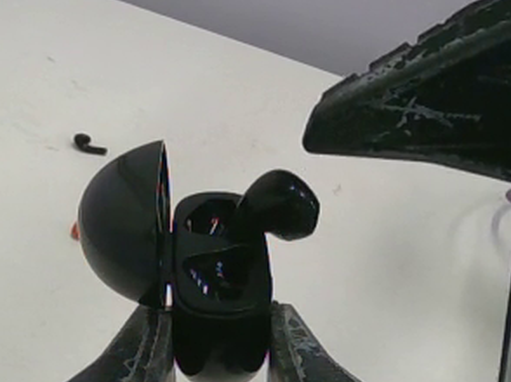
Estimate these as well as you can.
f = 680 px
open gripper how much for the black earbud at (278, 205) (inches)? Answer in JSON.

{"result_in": 0.6}

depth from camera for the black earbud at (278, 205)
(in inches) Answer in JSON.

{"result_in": 5.5}

